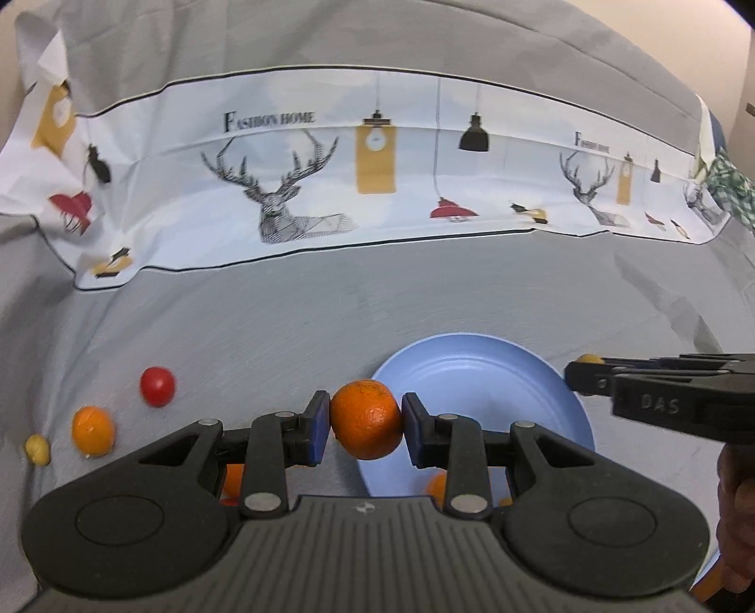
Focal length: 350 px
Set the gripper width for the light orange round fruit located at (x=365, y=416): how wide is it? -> 2.9 cm
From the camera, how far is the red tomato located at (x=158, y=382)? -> 24.1 cm
